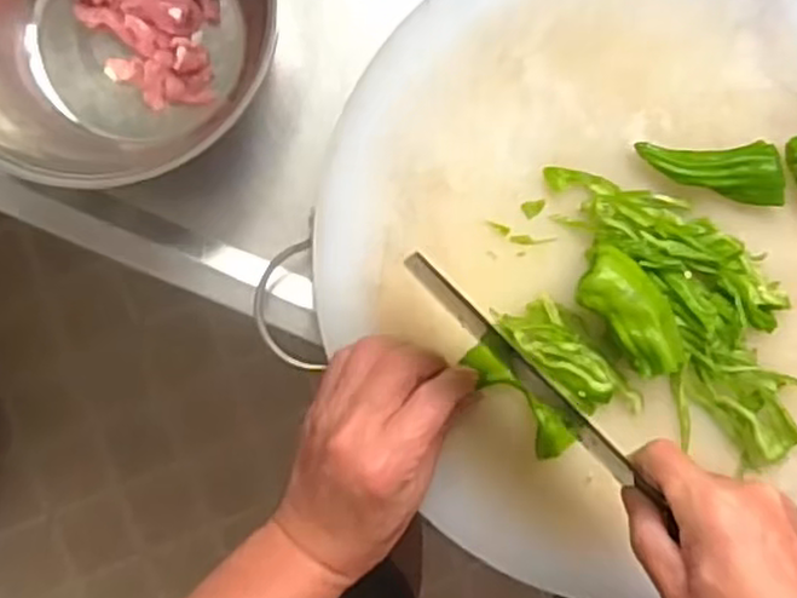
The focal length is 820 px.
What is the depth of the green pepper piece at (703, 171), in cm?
48.7
